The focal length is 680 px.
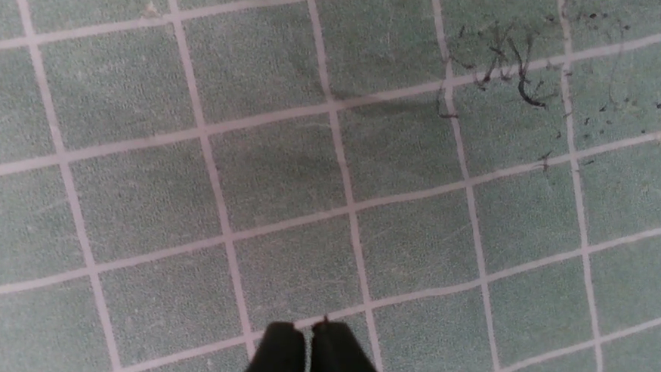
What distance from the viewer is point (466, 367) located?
26.9 centimetres

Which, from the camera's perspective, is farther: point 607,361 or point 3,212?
point 607,361

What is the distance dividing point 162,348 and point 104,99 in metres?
0.088

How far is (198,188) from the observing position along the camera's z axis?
237 mm

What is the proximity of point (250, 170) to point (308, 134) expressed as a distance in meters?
0.025

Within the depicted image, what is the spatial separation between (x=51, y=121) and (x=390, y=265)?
13.1 centimetres

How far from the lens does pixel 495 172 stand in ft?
0.879

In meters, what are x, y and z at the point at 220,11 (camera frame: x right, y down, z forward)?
(-0.038, -0.060, 0.235)

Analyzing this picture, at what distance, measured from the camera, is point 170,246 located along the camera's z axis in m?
0.235

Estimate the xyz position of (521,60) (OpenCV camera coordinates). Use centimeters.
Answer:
(7.3, -4.8, 26.6)

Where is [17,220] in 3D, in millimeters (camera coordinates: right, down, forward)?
(-103, 11, 220)

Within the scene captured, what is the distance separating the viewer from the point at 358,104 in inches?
9.86

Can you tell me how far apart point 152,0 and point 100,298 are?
0.337ft

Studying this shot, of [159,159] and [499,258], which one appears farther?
[499,258]

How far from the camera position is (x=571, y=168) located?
276 mm

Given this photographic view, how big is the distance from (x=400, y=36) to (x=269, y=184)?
7.3cm

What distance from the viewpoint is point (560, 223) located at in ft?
0.906

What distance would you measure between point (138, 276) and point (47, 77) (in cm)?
7.3

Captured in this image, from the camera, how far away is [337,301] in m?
0.254

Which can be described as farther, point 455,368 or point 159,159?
point 455,368

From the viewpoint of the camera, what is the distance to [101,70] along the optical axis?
0.225 meters
